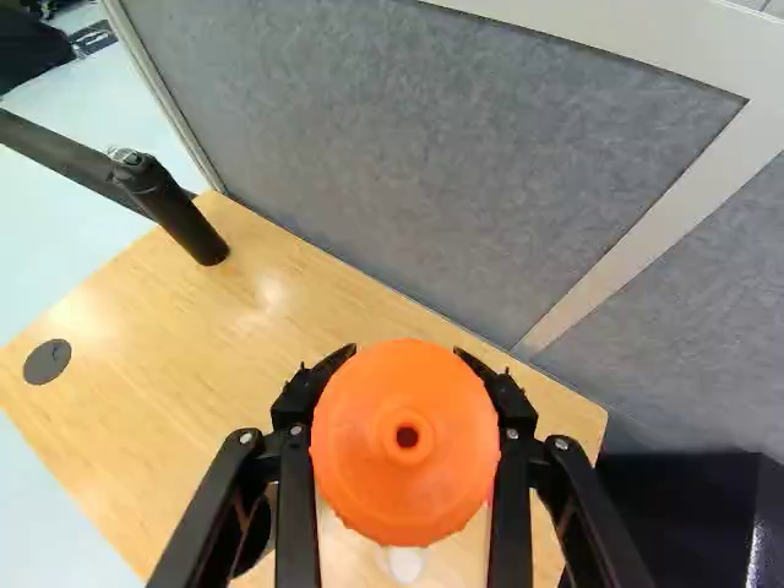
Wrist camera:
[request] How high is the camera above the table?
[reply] around 554 mm
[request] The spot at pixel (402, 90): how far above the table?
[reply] around 381 mm
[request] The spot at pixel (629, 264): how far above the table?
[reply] around 290 mm
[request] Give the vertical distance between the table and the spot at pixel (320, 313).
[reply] around 0 mm
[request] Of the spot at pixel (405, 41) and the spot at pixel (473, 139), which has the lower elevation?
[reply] the spot at pixel (473, 139)
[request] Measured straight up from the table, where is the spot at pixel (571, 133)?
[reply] around 396 mm
